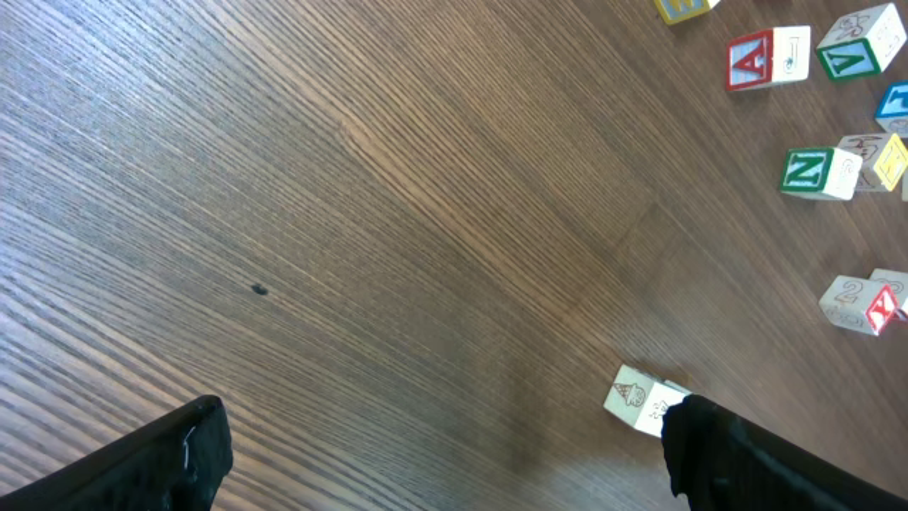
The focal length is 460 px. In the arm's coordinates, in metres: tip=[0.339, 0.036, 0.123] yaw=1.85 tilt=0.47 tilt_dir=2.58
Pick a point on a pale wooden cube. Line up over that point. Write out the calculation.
Pale wooden cube: at (641, 398)
Where the gripper would land: (351, 286)
Offset right in the picture ≈ 0.162 m
Offset up in the picture ≈ -0.073 m
Picture right, in the arm's axes = (cos(yaw), sin(yaw)) = (cos(1.85), sin(1.85)) = (-0.276, 0.961)
Picture up, in the arm's axes = (-sin(yaw), cos(yaw)) = (-0.961, -0.276)
Move = offset right · picture right + offset up · picture up = 0.162 · (-0.276, 0.961) + (-0.073) · (-0.961, -0.276) = (0.025, 0.176) m
Target = tip + move = (0.339, 0.036) + (0.025, 0.176) = (0.364, 0.212) m
Distance to move = √(0.025² + 0.176²) = 0.178 m
Lined up before the move (within 0.02 m)? 0.178 ≥ 0.02, so no
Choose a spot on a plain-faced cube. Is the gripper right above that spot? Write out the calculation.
Plain-faced cube: at (859, 303)
Where the gripper would land: (351, 286)
Offset right in the picture ≈ 0.363 m
Offset up in the picture ≈ -0.032 m
Picture right, in the arm's axes = (cos(yaw), sin(yaw)) = (cos(1.85), sin(1.85)) = (-0.276, 0.961)
Picture up, in the arm's axes = (-sin(yaw), cos(yaw)) = (-0.961, -0.276)
Move = offset right · picture right + offset up · picture up = 0.363 · (-0.276, 0.961) + (-0.032) · (-0.961, -0.276) = (-0.069, 0.358) m
Target = tip + move = (0.339, 0.036) + (-0.069, 0.358) = (0.270, 0.394) m
Distance to move = √((-0.069)² + 0.358²) = 0.365 m
Lined up (within 0.02 m)? 0.365 ≥ 0.02, so no
